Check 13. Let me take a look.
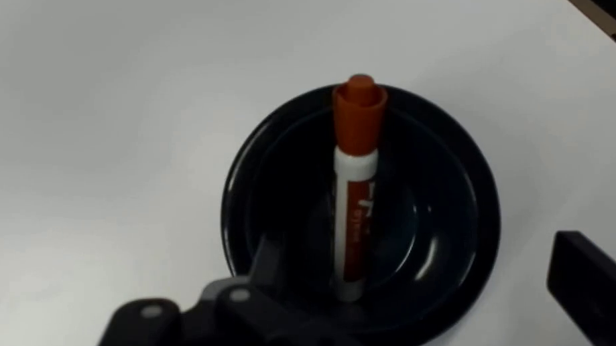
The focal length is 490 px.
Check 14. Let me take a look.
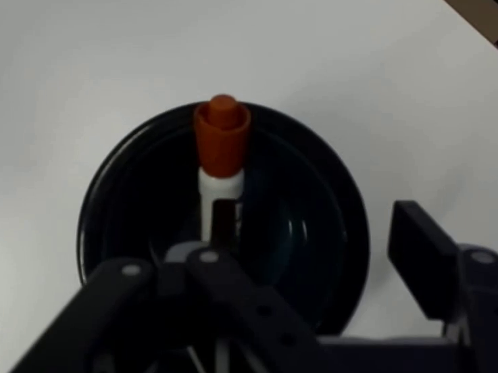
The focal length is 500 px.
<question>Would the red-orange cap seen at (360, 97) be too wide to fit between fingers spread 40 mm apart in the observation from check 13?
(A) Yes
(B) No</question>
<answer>(B)</answer>
